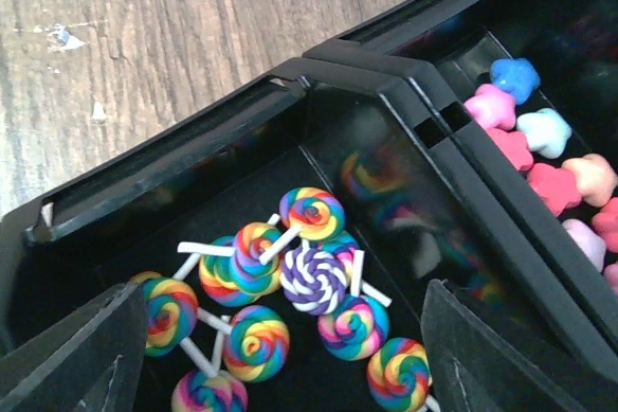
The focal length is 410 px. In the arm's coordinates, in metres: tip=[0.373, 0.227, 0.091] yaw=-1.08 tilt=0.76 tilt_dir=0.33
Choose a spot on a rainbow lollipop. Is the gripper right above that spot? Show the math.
Rainbow lollipop: pixel (256, 345)
Spot straight below the gripper: (257, 300)
Error right in the picture ≈ 0.000 m
Error up in the picture ≈ -0.016 m
Picture right, in the arm's axes = (cos(yaw), sin(yaw)) = (cos(-1.08), sin(-1.08)) = (0.471, -0.882)
Picture up, in the arm's axes = (-sin(yaw), cos(yaw)) = (0.882, 0.471)
Move = error right * picture right + error up * picture up = 0.000 * (0.471, -0.882) + (-0.016) * (0.882, 0.471) = (-0.014, -0.008) m
New position = tip + move = (0.373, 0.227) + (-0.014, -0.008) = (0.359, 0.219) m
Distance to move = sqrt((-0.014)^2 + (-0.008)^2) = 0.016 m
Lined up (within 0.02 m)? 0.016 < 0.02, so yes
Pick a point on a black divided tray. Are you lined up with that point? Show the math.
Black divided tray: pixel (539, 3)
Spot straight below the gripper: (257, 300)
Error right in the picture ≈ 0.123 m
Error up in the picture ≈ 0.130 m
Picture right, in the arm's axes = (cos(yaw), sin(yaw)) = (cos(-1.08), sin(-1.08)) = (0.471, -0.882)
Picture up, in the arm's axes = (-sin(yaw), cos(yaw)) = (0.882, 0.471)
Move = error right * picture right + error up * picture up = 0.123 * (0.471, -0.882) + 0.130 * (0.882, 0.471) = (0.173, -0.047) m
New position = tip + move = (0.373, 0.227) + (0.173, -0.047) = (0.546, 0.180) m
Distance to move = sqrt(0.173^2 + (-0.047)^2) = 0.179 m
Lined up (within 0.02 m)? 0.179 >= 0.02, so no
